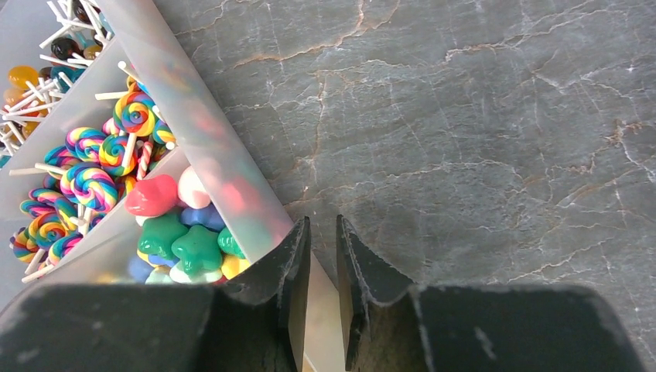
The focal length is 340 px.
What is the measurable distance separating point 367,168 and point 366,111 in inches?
1.19

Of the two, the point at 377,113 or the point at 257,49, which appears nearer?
the point at 377,113

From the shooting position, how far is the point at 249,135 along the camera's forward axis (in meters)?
0.203

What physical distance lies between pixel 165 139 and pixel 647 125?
0.730ft

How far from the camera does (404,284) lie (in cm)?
7.7

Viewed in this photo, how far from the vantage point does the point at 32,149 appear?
198mm

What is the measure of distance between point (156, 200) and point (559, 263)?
0.637 feet

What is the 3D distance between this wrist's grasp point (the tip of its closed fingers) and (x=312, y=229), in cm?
4.1

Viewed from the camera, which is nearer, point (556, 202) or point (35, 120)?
point (556, 202)

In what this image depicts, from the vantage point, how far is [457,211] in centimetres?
16.4

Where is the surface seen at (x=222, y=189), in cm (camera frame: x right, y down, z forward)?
(-4.7, 0.1, 15.1)

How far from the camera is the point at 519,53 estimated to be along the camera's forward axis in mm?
155

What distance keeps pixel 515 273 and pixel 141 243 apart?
0.184 m

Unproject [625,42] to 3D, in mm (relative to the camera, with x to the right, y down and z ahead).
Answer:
(128, -62, 142)

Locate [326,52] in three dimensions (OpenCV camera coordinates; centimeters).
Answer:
(0.0, -7.5, 18.6)

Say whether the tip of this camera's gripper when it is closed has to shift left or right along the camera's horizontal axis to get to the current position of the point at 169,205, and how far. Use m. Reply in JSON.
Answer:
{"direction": "left", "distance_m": 0.081}

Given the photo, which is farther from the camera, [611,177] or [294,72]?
[294,72]

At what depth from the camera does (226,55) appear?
20.8 centimetres

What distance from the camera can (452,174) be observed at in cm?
16.5

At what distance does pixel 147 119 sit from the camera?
184 millimetres

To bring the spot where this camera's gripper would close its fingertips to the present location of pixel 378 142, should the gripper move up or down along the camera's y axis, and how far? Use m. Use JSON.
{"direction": "up", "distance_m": 0.040}

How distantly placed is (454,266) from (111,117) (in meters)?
0.211

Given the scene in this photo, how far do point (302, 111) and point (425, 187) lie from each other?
0.080m

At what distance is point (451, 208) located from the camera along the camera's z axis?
165mm

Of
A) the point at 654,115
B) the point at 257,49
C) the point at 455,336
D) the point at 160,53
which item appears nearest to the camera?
the point at 455,336

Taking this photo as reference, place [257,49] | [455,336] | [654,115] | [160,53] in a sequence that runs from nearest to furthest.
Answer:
[455,336]
[654,115]
[160,53]
[257,49]

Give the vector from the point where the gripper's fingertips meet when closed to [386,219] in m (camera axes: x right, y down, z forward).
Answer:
(0.033, 0.000, 0.026)
